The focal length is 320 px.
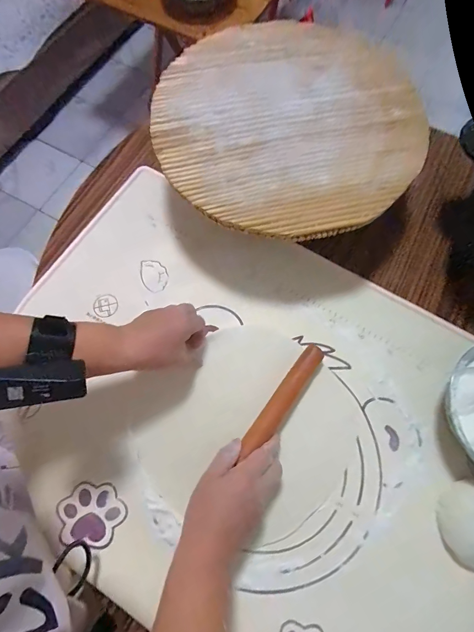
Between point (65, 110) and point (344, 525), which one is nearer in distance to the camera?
point (344, 525)

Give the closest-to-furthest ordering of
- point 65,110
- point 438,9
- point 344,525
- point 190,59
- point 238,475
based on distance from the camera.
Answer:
point 238,475 → point 344,525 → point 190,59 → point 65,110 → point 438,9

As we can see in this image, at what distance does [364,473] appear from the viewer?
0.39 metres

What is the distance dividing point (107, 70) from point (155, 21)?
636mm

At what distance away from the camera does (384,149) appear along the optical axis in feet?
1.35

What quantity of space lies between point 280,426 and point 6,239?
58.82 inches

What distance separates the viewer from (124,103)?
1.49 meters

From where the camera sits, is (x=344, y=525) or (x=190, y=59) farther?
(x=190, y=59)

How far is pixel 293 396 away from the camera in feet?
1.30

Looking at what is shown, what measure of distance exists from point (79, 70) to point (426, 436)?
1832 millimetres

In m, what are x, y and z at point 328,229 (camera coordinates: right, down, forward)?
(0.108, -0.103, 0.380)

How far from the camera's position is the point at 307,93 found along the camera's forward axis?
0.44 metres

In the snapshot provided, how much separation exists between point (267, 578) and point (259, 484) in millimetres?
121

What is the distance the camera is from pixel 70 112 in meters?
1.42

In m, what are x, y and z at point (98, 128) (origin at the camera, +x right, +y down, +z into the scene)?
(-0.639, -0.863, 1.474)

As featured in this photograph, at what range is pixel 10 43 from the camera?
3.711 feet

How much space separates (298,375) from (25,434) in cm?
34.4

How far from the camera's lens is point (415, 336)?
435 millimetres

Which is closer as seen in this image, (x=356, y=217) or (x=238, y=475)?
(x=238, y=475)

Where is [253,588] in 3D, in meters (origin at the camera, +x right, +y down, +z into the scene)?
(0.018, 0.298, 0.351)

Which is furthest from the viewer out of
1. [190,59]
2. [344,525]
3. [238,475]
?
[190,59]

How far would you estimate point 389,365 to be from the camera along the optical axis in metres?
0.43

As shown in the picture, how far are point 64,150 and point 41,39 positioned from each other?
1.271ft
